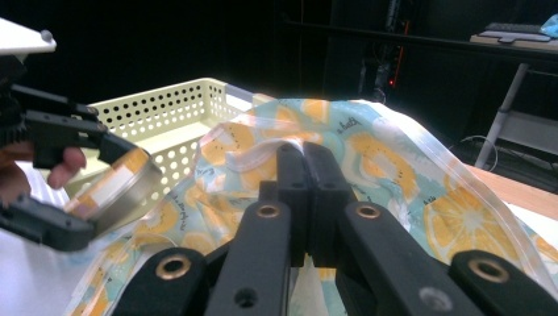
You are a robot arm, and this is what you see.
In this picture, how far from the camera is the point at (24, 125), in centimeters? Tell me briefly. Estimated at 18.7cm.
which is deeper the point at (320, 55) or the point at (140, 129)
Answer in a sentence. The point at (320, 55) is deeper.
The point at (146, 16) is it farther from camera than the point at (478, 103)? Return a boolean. False
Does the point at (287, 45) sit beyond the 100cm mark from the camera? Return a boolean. True
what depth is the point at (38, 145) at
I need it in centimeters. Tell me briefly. Looks like 19.7cm.
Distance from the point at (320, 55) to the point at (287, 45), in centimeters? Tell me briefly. About 17.8cm, straight-line.
